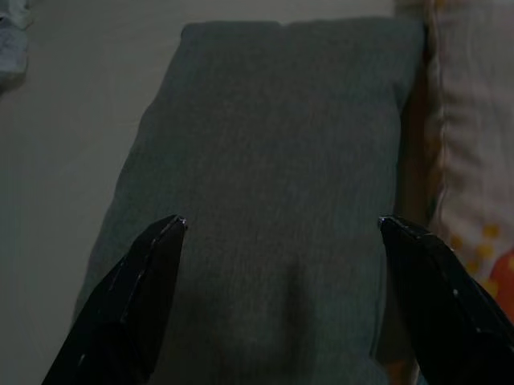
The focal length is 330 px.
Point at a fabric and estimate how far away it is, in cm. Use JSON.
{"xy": [267, 143], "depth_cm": 25.1}
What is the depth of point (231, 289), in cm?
21.2
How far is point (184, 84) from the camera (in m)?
0.30
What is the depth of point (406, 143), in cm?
29.4
